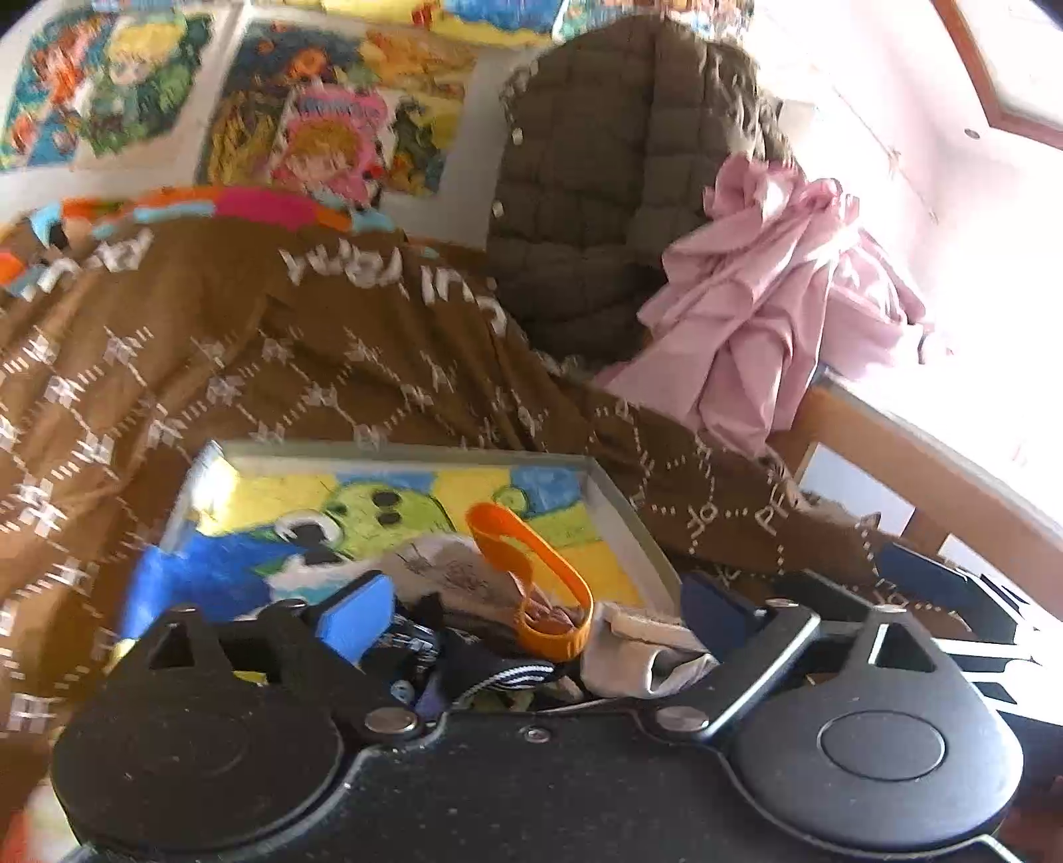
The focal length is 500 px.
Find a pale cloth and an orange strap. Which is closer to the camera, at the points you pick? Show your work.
Pale cloth: at (780, 286), depth ≈ 48.8 cm
Orange strap: at (492, 522), depth ≈ 28.7 cm
Compare the depths: 28.7 < 48.8
Closer to the camera: orange strap
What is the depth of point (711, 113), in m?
0.574
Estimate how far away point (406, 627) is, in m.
0.235
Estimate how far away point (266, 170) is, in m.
0.769
